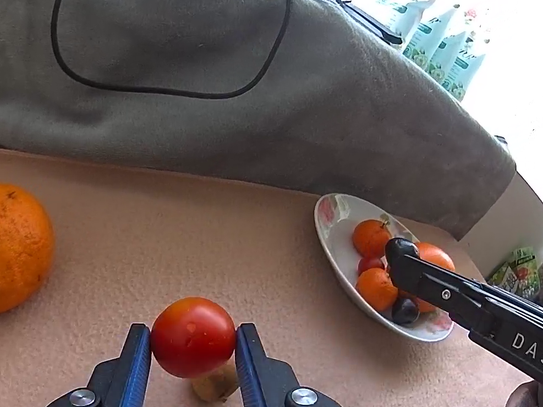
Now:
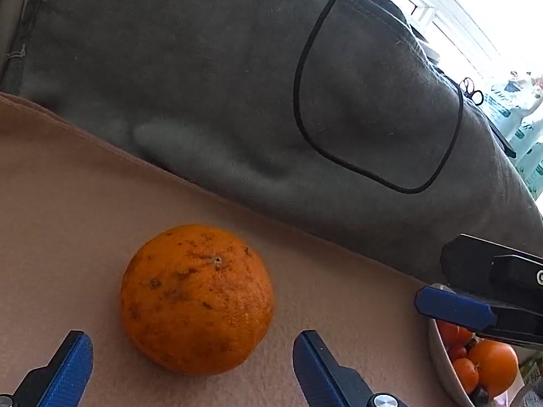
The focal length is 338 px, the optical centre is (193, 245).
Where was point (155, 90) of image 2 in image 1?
out of view
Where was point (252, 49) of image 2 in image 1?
[32, 18]
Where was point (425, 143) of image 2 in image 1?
[249, 44]
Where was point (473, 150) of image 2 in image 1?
[318, 36]
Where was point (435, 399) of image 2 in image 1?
[341, 319]
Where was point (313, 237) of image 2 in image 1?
[160, 172]
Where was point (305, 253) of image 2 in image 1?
[149, 189]
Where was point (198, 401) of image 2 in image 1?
[2, 339]
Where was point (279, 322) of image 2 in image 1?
[102, 258]
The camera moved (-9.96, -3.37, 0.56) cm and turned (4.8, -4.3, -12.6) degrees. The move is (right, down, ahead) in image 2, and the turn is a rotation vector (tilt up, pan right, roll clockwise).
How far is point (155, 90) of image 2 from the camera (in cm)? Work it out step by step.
Match in image 1: out of view, so can't triangulate
Depth ≈ 22.0 cm
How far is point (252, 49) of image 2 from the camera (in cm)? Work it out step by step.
Match in image 1: (32, 18)
Lens distortion: too large to triangulate
Depth ≈ 18.8 cm
